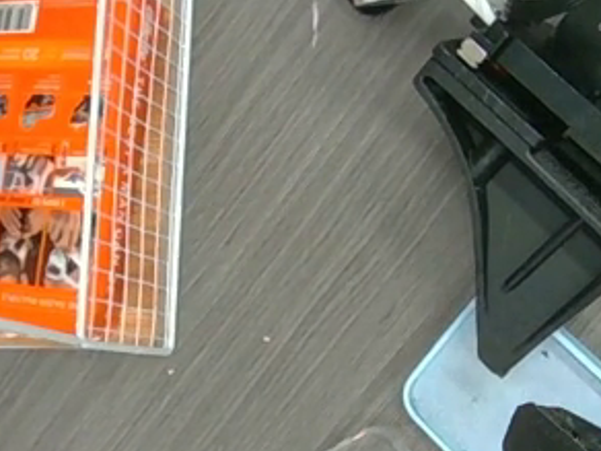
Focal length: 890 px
* **lens-to-surface at <404, 285> distance:** 41.8 cm
* **point-to-point distance the surface at <213, 266>–the surface at <342, 291>:** 7.1 cm
* **estimated depth of the surface at <334, 404>:** 42.0 cm
* **the surface at <342, 291> camera range:** 42.8 cm
